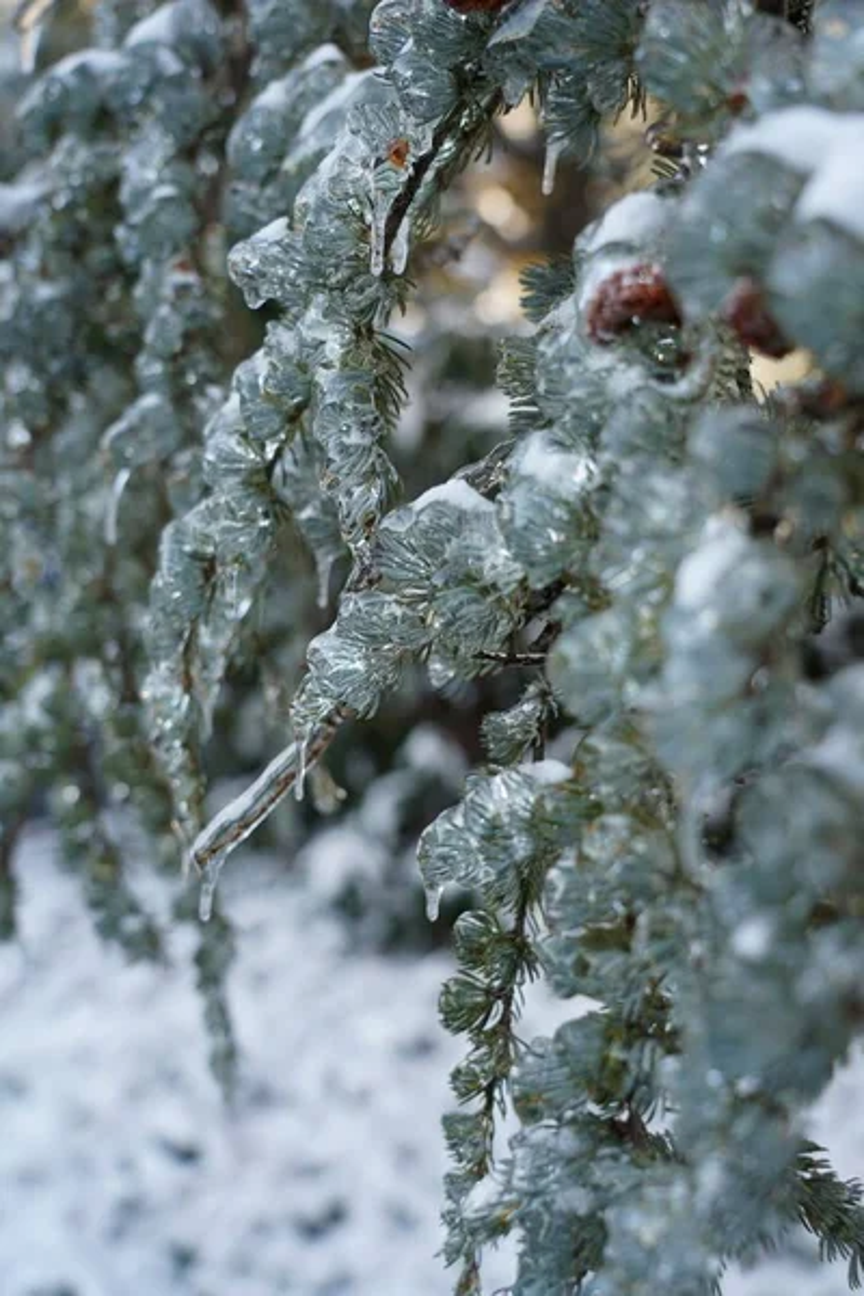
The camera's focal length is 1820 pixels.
### i need the depth for the ice droplet seen at (379,234)
84.4cm

### What's the depth of the brown pine cone seen at (629,303) in this frame?
74.1cm

### Distance of point (724,448) from the lens?
65.0cm

### What distance is point (716,690) from the camera at?
63.4cm

